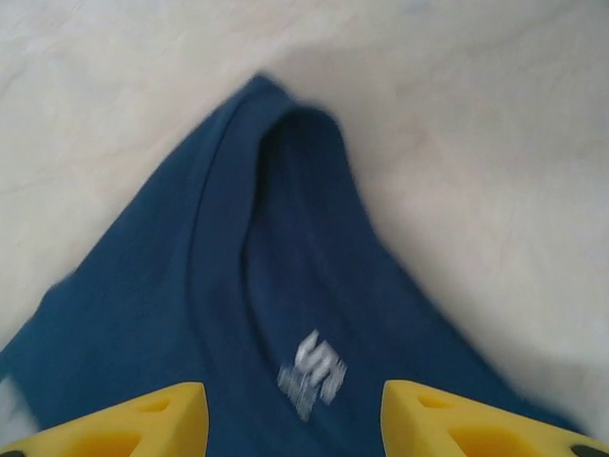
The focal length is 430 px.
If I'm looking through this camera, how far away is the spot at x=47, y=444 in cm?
6.4 centimetres
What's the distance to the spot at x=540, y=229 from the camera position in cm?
16.8 centimetres
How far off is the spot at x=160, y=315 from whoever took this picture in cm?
19.1 centimetres
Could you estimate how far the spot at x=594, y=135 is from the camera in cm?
16.4 centimetres
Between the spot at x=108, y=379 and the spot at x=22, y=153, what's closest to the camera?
The spot at x=108, y=379
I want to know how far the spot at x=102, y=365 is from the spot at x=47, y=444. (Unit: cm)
14.7 centimetres
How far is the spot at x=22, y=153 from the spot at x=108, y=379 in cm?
13.3 centimetres
